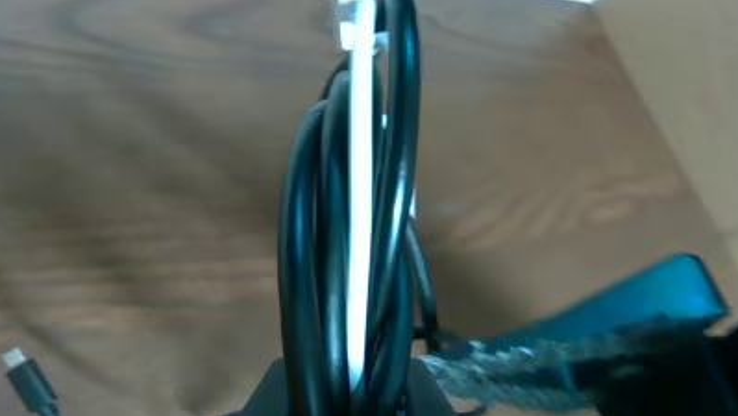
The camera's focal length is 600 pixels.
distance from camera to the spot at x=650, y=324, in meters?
About 0.156 meters
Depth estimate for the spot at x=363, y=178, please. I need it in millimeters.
About 82 millimeters
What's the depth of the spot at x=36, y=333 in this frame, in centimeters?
About 35.2 centimeters
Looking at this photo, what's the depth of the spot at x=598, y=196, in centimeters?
About 73.8 centimeters
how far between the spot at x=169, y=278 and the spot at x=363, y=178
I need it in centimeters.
About 35.9 centimeters
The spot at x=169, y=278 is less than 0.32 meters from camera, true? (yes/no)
No
